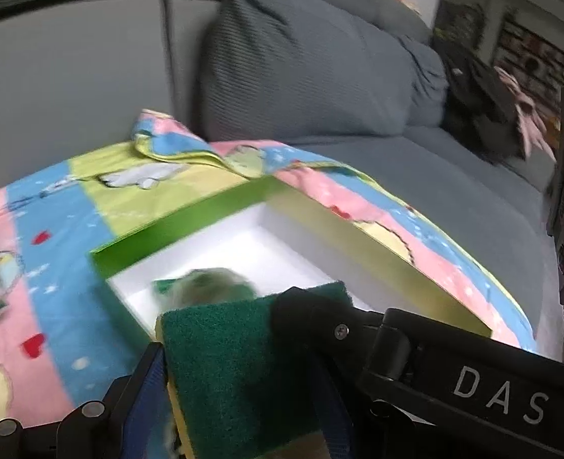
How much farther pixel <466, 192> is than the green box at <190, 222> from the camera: 0.398 metres.
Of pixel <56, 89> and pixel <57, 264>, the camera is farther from pixel <56, 89>.
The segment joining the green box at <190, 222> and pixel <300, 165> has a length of 0.259 metres.
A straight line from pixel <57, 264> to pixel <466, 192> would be 0.811 metres long.
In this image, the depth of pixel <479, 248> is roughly 0.484 metres.
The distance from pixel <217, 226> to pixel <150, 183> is 0.174 metres.
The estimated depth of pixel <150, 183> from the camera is 0.413 metres.
